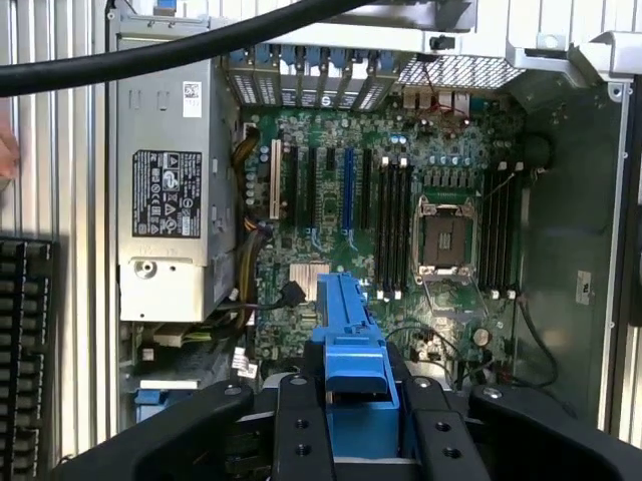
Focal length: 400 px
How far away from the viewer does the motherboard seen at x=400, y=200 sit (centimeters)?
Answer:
45.2 centimeters
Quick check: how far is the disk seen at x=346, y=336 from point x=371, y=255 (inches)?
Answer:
13.1 inches
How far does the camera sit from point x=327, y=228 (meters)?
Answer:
0.452 meters
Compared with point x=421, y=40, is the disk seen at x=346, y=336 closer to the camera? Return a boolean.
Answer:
true
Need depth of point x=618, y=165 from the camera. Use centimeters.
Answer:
31.5 centimeters
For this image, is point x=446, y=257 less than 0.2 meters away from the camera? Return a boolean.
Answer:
false
